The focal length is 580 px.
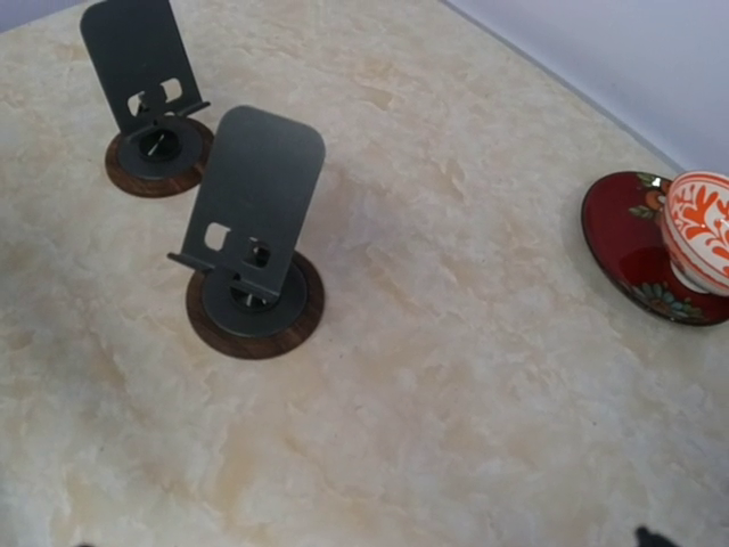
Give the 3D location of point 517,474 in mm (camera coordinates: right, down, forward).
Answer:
(99, 125, 344)

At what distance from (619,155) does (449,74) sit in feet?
0.616

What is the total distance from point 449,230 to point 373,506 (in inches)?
8.67

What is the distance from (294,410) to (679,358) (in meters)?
0.289

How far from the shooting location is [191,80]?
1.358ft

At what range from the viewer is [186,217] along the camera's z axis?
1.415 ft

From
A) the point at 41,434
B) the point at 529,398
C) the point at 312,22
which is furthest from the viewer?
the point at 312,22

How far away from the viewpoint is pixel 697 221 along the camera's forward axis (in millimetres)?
448

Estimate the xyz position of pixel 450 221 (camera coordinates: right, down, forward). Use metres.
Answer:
(0.073, -0.041, 0.457)

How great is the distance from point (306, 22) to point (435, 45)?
14.2 cm

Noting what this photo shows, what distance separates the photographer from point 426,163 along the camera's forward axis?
0.493 m

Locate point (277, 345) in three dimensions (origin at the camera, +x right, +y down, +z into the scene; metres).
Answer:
(-0.053, 0.046, 0.373)

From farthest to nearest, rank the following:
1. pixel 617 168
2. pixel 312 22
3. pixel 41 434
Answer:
pixel 312 22
pixel 617 168
pixel 41 434

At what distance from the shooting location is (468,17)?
0.662 meters

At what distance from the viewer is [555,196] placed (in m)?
0.488

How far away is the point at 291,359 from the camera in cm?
37.4

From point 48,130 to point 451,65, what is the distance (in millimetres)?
399

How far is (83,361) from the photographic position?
1.165 feet

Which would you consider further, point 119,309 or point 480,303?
point 480,303

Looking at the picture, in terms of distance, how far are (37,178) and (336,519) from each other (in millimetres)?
355

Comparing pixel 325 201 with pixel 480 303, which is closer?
pixel 480 303

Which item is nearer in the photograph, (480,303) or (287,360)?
(287,360)

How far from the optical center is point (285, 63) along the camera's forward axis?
0.554 meters
